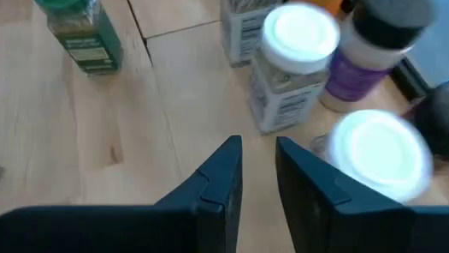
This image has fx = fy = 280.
1. If the robot shifts sideways to the camera's right, does it go away from or toward the white-capped jar @ column 300, row 30?
Toward
2. Suppose the camera were aimed squarely at the green-capped spice jar @ column 78, row 21. Which way, left or right, should it pan to center the white-capped jar @ column 300, row 30?
Right
